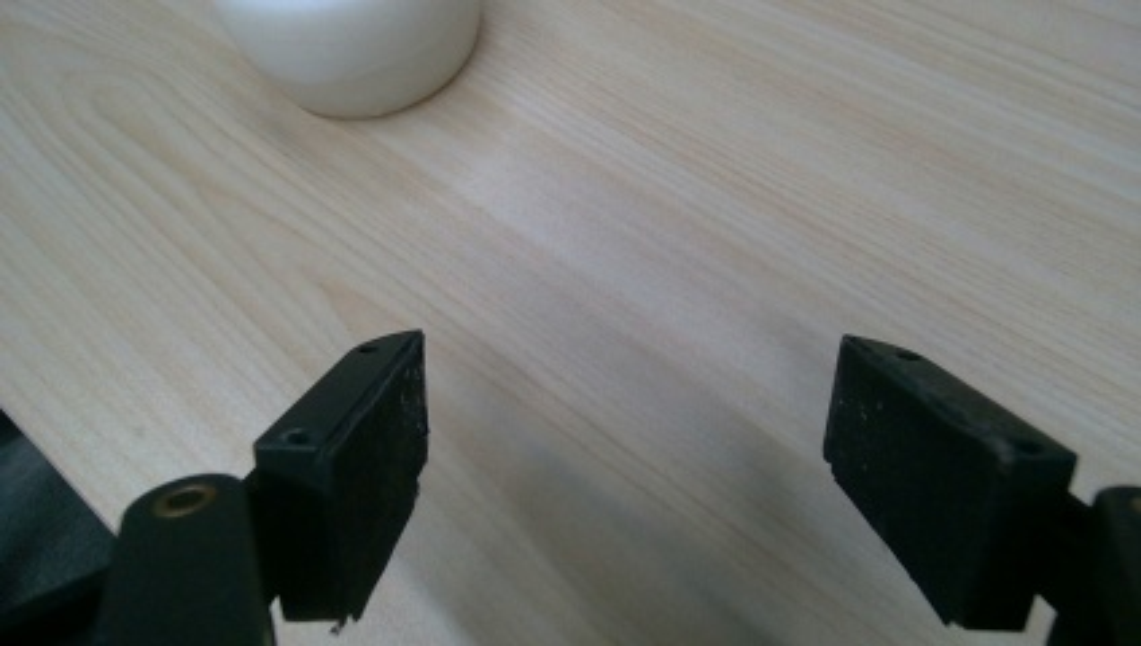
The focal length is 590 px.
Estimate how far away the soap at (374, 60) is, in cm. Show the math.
True span ≈ 5.3 cm
Opposite edges: (251, 60), (466, 60)
Apparent span = 466 - 251 = 215 px
Distance = focal length · true span / apparent span = 590 · 5.3 / 215 = 14.5 cm
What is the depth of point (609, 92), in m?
0.158
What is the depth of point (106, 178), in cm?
15.9
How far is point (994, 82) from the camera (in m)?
0.151
